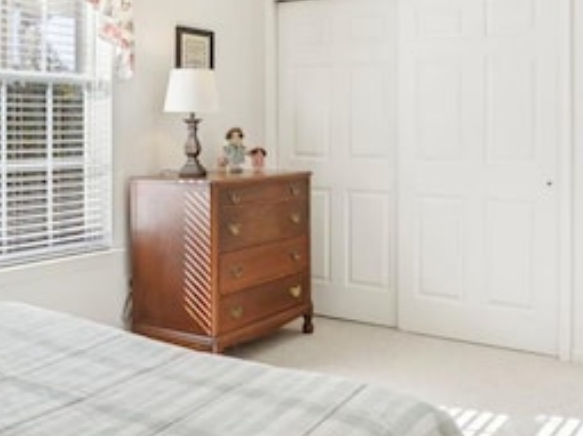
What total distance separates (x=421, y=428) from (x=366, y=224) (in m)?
3.02

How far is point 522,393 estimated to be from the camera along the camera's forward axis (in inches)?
136

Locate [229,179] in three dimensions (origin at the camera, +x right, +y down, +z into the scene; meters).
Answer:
(-0.31, -0.20, 3.67)

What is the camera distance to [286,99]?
4707mm

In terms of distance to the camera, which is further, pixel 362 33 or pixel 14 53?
pixel 362 33

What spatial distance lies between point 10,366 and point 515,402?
231 cm

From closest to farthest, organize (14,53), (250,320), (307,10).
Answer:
(14,53)
(250,320)
(307,10)

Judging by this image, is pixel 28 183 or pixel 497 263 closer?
pixel 28 183

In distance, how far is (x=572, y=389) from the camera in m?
3.52

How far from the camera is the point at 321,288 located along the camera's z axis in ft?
15.6

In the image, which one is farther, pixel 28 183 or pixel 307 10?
pixel 307 10

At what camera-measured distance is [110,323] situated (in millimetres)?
3810

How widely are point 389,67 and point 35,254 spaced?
2275 millimetres

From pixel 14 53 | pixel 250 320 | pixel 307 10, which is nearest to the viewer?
pixel 14 53

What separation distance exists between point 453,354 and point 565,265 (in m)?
0.74

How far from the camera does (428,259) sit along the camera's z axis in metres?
4.33

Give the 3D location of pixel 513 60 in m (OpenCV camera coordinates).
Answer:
(1.19, -0.86, 3.91)

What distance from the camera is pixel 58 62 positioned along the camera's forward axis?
3463 millimetres

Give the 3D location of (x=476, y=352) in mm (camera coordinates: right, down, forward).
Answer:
(982, 703, 4064)

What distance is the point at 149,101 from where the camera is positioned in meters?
3.93

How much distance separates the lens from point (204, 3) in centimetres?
424

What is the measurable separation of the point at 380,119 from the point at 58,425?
327 centimetres

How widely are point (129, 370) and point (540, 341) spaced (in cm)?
286
